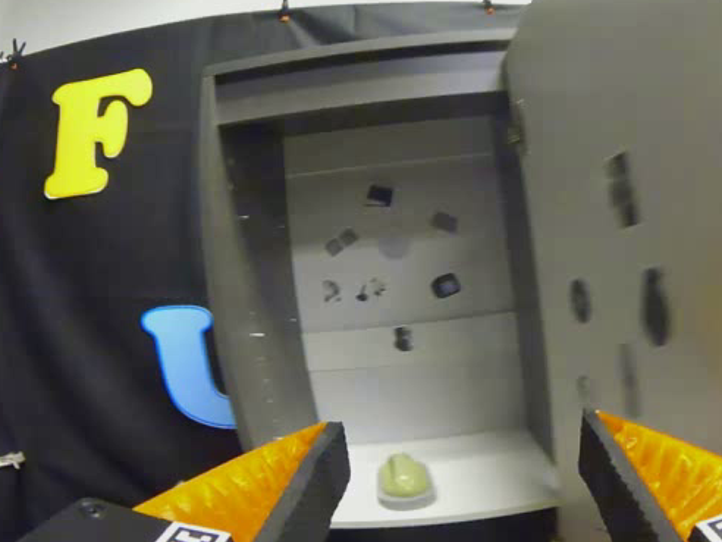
Who is nearer to the camera, the spot at <153, 435> or the spot at <470, 109>?
Answer: spot at <470, 109>
Is the spot at <197, 251> or the cabinet at pixel <391, 291> the nearer one?
Answer: cabinet at pixel <391, 291>
I'd like the distance from the camera to the spot at <129, 243>. Give it in inches. Round it. Digits only.
Answer: 38
Along the viewing direction, how far away is the spot at <204, 40> in inches? Round it. Digits only.
Answer: 39
Determine the distance from the spot at <197, 251> to the cabinet at pixel <391, 291>. Give it in inches. Round it. Digits only.
Answer: 17
How much distance separates the camera from the spot at <269, 43> in inches? Round it. Digits only.
Answer: 39
